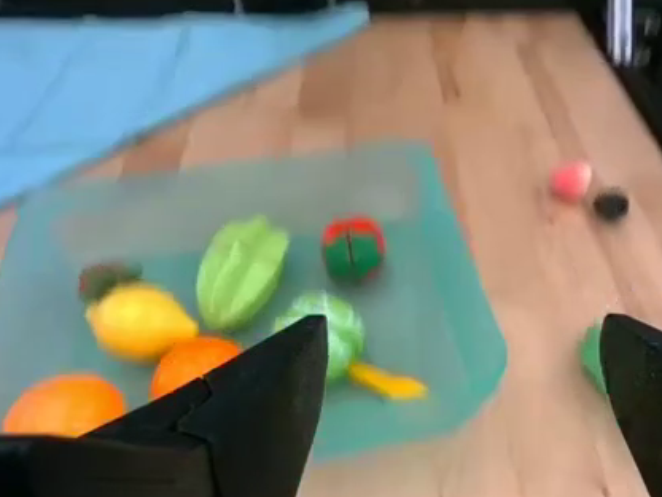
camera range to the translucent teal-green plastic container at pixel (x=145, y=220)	34.0 centimetres
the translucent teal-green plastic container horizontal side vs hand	left
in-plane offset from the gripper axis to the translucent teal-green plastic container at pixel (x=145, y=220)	left: 18.5 centimetres, then down: 4.1 centimetres
